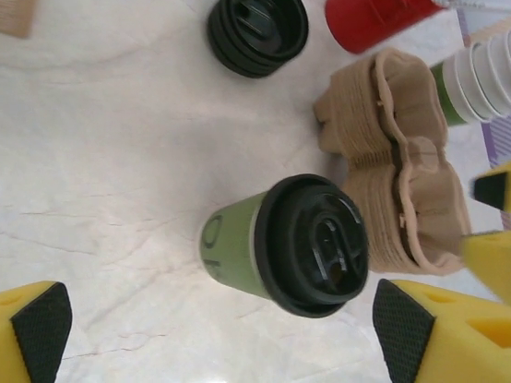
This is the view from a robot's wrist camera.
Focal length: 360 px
Viewed from the camera, which direction does the red cup move if it trades places with the black lid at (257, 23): right or left? Answer: left
Should a person facing the camera turn right to look at the red cup? Answer: no
